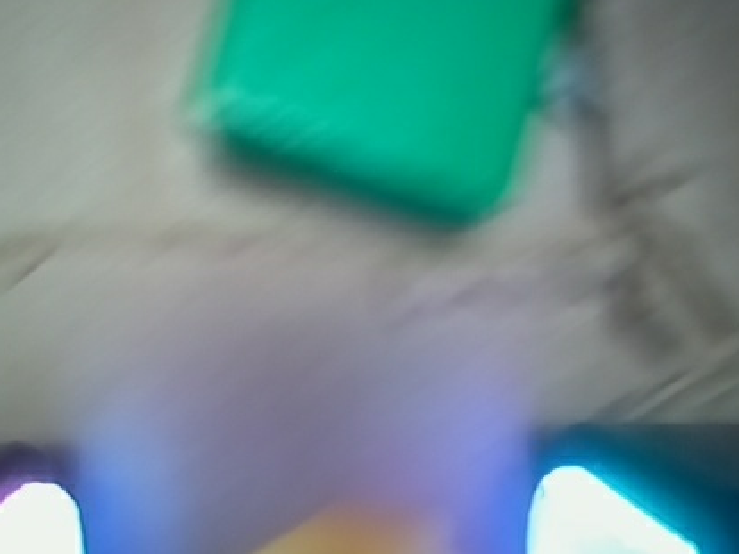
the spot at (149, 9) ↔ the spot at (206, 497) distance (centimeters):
5.3
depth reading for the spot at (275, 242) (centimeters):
6.2
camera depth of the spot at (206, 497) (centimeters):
6.0
